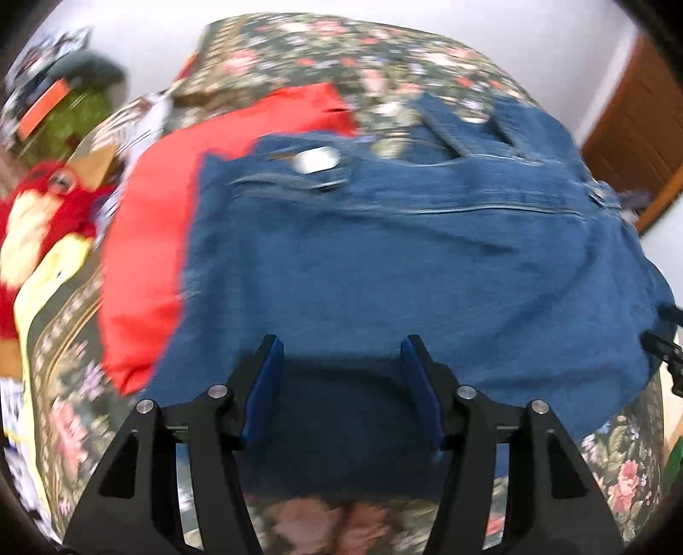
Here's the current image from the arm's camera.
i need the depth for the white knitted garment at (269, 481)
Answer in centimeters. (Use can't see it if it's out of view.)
can't see it
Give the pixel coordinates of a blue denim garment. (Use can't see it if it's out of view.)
(406, 255)
